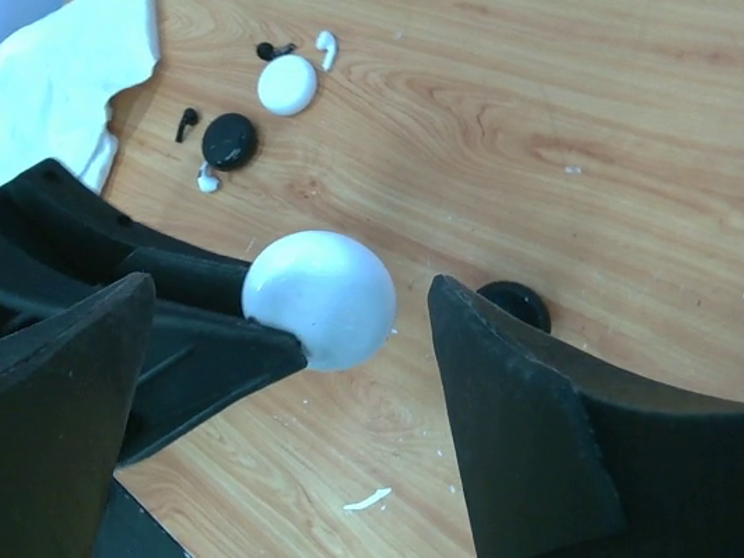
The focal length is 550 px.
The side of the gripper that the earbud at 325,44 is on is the right.
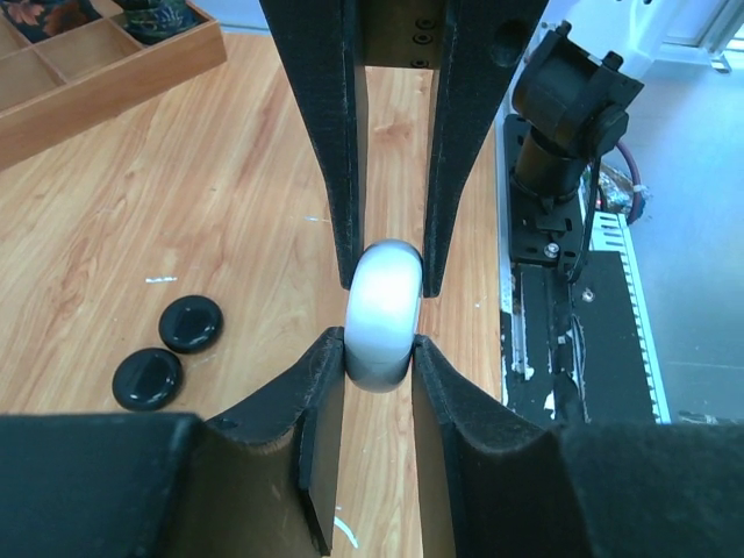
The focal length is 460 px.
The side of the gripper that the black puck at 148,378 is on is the left.
